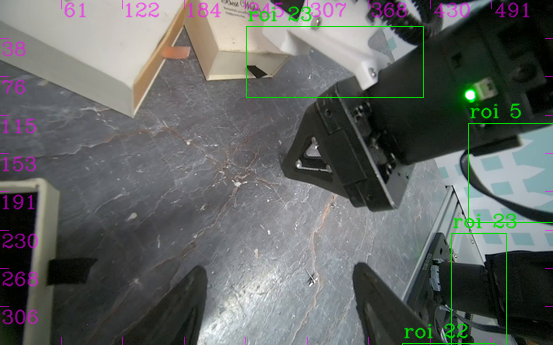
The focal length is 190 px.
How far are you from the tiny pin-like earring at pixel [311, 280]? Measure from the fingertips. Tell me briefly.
The tiny pin-like earring at pixel [311, 280] lies roughly 0.102 metres from the fingertips.

